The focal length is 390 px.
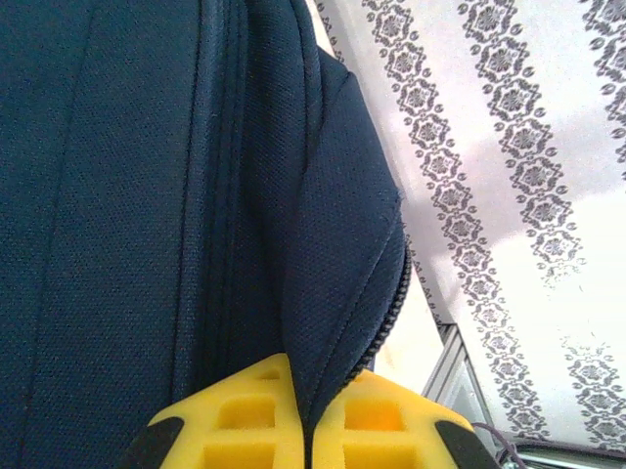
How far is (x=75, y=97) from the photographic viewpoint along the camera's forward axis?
11.0 cm

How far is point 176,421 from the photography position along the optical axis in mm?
63

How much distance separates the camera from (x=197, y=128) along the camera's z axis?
10.1 centimetres

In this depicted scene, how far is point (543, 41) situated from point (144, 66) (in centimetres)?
58.5

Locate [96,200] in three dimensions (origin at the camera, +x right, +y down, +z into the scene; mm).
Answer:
(-55, -10, 100)

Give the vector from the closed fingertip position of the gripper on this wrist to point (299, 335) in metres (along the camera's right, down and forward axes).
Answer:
(-0.002, -0.016, -0.022)

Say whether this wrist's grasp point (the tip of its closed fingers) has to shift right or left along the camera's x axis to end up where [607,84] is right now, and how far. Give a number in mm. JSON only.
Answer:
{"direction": "right", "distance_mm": 387}

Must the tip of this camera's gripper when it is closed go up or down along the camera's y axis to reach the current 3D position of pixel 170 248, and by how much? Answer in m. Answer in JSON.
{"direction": "up", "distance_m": 0.032}

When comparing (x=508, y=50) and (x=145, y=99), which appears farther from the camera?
(x=508, y=50)

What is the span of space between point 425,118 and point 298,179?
2.004ft

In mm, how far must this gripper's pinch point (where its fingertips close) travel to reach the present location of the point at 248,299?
26

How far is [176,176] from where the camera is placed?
0.321 ft

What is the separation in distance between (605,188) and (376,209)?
614mm

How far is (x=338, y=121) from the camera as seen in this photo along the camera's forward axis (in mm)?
94

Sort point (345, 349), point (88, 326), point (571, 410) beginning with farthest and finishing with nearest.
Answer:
point (571, 410) → point (88, 326) → point (345, 349)

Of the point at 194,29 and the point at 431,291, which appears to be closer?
the point at 194,29

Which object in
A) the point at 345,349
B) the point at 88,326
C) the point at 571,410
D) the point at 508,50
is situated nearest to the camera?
the point at 345,349

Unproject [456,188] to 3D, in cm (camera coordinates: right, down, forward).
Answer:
(25.5, -8.5, 65.5)

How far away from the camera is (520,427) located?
763 millimetres

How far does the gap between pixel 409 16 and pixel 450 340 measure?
1.871 ft

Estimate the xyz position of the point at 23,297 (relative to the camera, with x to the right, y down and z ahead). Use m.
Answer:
(-0.072, 0.015, 0.096)

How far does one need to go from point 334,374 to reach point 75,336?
0.067 m

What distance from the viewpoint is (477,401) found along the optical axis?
0.771 meters

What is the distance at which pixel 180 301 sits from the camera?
0.090 m

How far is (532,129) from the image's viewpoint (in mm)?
557
